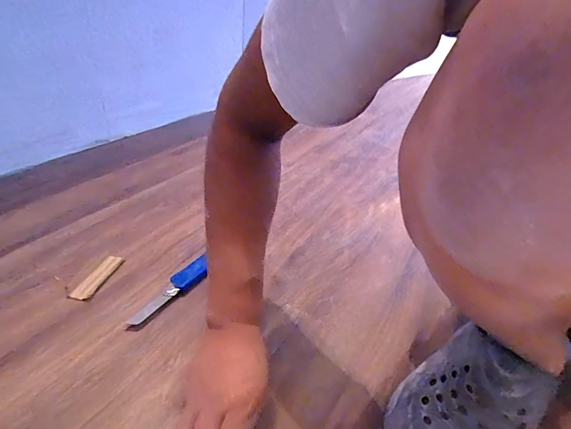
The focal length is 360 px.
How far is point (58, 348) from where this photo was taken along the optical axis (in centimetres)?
45.2

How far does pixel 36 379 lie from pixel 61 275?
0.576 feet

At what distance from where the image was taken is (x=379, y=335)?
0.518 m

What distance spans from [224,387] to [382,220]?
525 millimetres

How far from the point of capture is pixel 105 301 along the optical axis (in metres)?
0.518

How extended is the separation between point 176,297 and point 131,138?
25.23 inches

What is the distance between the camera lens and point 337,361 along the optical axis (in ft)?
1.569

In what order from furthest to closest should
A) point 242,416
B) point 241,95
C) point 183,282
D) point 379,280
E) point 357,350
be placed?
point 379,280, point 183,282, point 357,350, point 241,95, point 242,416

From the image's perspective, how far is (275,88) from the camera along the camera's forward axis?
0.283 m

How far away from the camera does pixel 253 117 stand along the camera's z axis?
397 mm

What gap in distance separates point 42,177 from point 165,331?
51.0 cm

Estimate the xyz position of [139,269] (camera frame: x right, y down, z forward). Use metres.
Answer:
(-0.234, 0.088, 0.582)

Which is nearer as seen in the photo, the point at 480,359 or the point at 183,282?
the point at 480,359

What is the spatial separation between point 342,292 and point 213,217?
272 millimetres

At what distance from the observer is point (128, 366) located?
17.51 inches

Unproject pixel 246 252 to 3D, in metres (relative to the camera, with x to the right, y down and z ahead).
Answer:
(-0.044, 0.043, 0.411)

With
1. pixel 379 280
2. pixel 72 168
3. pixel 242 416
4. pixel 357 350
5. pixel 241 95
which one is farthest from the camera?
pixel 72 168

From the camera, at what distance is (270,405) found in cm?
41.2

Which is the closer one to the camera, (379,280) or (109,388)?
(109,388)

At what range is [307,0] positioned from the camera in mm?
227

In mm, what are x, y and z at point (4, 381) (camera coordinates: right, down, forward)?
(-316, 188, 410)

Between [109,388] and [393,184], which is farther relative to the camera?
[393,184]

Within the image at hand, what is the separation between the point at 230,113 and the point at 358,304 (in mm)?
347
